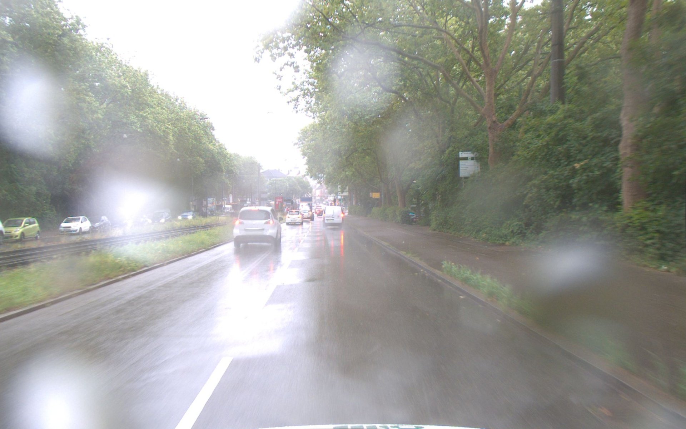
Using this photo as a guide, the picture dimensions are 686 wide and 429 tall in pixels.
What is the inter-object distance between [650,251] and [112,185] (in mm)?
75125

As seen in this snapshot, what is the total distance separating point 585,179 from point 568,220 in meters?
1.19

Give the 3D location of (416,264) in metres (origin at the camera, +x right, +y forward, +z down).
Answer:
(1.91, 16.17, 1.43)

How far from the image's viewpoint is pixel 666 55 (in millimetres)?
11276

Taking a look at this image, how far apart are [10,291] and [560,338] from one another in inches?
316

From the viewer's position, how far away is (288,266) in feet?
51.3

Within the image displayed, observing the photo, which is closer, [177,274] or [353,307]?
[353,307]

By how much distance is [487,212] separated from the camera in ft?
83.3

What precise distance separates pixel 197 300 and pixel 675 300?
293 inches

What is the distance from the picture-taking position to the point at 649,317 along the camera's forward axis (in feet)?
23.9

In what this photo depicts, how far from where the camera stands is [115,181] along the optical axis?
78275 mm

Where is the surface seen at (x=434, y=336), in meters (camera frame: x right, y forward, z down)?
(1.05, 7.04, 1.47)

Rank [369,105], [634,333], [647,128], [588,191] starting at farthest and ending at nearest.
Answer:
[369,105] > [588,191] > [647,128] > [634,333]

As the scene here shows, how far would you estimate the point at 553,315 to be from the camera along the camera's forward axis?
7.06m

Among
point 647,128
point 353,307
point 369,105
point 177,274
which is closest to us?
point 353,307

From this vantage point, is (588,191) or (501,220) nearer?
(588,191)

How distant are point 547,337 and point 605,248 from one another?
8773 mm

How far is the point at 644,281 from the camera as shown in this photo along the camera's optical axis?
406 inches

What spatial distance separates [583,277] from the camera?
11.3 m

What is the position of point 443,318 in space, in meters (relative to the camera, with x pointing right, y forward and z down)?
(1.34, 8.19, 1.46)

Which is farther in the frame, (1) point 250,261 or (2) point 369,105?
(2) point 369,105

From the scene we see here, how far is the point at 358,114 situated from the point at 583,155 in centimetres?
3262

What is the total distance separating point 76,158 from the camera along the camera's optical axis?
56.2 meters
